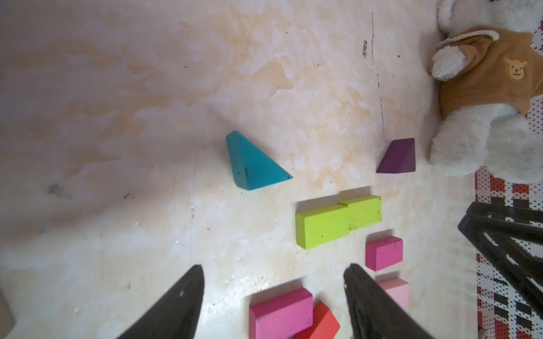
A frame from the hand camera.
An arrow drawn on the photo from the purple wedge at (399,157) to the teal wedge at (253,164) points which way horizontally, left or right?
left
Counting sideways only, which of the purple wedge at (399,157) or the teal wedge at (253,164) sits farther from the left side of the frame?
the purple wedge
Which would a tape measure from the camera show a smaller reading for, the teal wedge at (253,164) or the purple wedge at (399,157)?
the teal wedge
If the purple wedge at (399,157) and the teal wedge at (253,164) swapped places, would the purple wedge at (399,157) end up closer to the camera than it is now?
yes
